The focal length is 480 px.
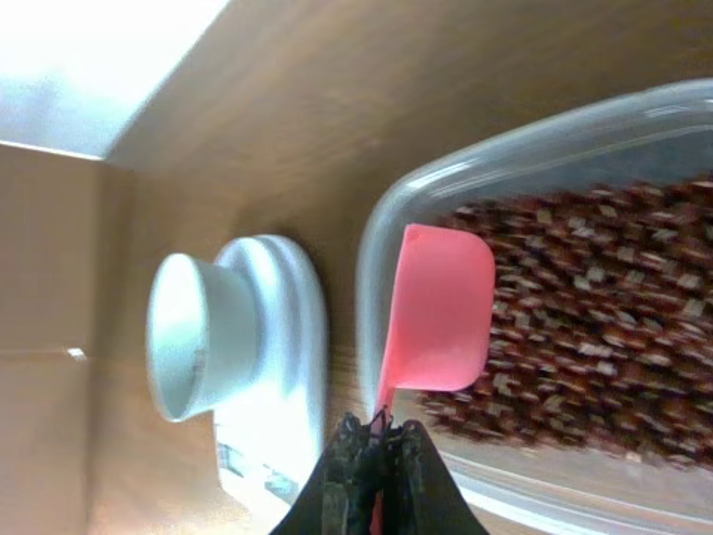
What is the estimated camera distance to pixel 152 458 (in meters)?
0.679

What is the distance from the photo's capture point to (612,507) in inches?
5.03

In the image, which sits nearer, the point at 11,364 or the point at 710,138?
the point at 710,138

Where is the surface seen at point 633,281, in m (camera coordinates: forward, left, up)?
(0.152, -0.091, -0.005)

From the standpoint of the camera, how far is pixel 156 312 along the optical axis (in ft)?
1.334

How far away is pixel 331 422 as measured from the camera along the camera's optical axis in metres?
0.345

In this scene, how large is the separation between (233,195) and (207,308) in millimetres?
221

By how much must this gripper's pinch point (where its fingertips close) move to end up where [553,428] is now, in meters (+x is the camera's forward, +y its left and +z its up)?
(0.072, -0.063, -0.023)

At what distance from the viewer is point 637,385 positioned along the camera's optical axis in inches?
5.97

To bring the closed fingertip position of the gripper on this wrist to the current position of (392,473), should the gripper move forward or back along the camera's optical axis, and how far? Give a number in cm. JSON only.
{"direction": "back", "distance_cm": 1.7}

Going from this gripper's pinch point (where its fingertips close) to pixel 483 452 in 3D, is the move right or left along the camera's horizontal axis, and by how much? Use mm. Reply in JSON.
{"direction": "right", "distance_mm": 40}

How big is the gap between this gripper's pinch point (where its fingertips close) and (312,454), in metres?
0.260

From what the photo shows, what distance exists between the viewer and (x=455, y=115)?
0.272 metres

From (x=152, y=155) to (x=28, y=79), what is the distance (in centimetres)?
20.8

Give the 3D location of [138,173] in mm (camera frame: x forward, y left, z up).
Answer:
(827, 360, 157)

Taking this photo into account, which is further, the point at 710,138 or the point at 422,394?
the point at 422,394

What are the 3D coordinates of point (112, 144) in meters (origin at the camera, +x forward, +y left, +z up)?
(1.006, 0.491, 0.248)

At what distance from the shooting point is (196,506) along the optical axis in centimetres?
54.2

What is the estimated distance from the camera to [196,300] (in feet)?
1.356

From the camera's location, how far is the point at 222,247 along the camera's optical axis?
0.526 m

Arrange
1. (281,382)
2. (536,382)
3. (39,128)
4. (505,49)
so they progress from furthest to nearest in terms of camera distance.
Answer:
(39,128) → (281,382) → (505,49) → (536,382)

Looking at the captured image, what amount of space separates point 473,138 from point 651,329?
148 millimetres

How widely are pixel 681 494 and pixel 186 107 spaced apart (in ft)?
2.217

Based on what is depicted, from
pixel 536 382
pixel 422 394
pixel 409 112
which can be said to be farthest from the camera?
pixel 409 112

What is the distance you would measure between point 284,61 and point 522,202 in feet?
1.107

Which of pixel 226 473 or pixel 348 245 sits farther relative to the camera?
pixel 226 473

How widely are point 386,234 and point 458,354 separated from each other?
0.309 ft
